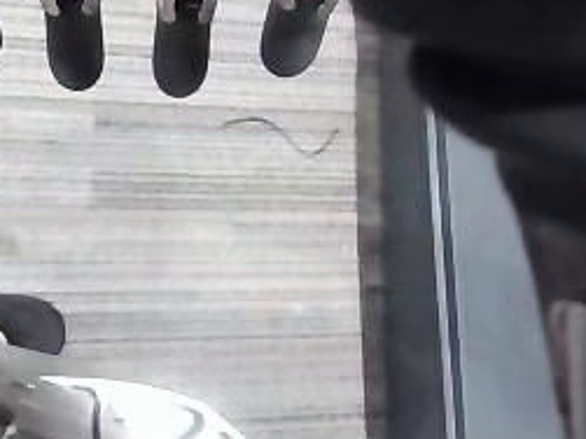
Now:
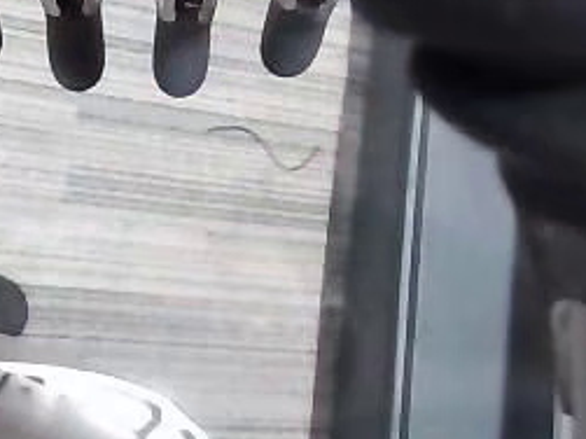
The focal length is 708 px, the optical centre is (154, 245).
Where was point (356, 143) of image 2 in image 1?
[375, 123]
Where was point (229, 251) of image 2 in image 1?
[260, 241]
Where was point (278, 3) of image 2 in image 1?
on the gripper
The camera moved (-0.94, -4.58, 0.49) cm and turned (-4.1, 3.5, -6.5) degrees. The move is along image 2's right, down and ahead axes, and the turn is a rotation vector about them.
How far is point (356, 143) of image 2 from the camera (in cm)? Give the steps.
In image 1: (375, 123)
Lens distortion: small
Without the rotation = (375, 123) rotated by (4.1, -3.5, 6.5) degrees = (346, 96)
Disparity in y = 96 - 143 = -47 px
Pixels from centre = 96 - 245 = -149 px
Depth = (focal length × move down - pixels from centre × move ahead) / disparity = (708 × (-4.58) - (-149) × 0.49) / (-47) = (-3242.64 - (-73.01)) / (-47) = -3169.63 / (-47) = 67.4 cm
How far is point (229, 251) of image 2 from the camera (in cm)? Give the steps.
In image 1: (260, 241)
Lens distortion: small
Without the rotation = (260, 241) rotated by (4.1, -3.5, 6.5) degrees = (219, 200)
Disparity in y = 200 - 251 = -51 px
Pixels from centre = 200 - 245 = -45 px
Depth = (focal length × move down - pixels from centre × move ahead) / disparity = (708 × (-4.58) - (-45) × 0.49) / (-51) = (-3242.64 - (-22.05)) / (-51) = -3220.59 / (-51) = 63.1 cm
